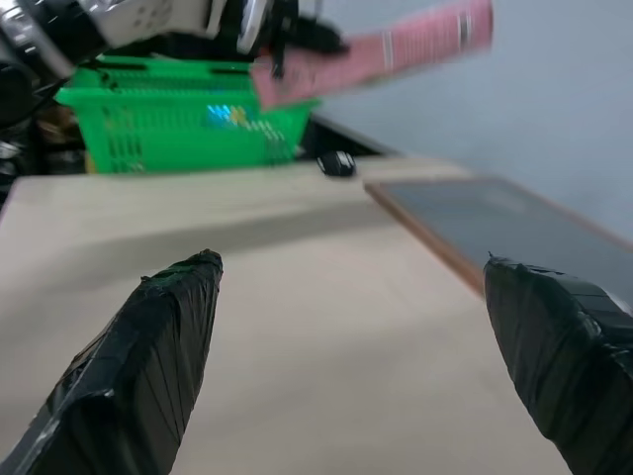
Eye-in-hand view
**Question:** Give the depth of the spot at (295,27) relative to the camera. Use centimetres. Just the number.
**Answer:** 36.7

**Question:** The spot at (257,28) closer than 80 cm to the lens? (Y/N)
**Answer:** Y

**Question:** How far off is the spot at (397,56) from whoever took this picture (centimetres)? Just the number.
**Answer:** 42.0

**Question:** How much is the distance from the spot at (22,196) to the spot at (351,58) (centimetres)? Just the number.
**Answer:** 46.1

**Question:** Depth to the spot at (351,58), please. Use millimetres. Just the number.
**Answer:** 408

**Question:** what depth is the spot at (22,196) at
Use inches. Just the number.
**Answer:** 20.1

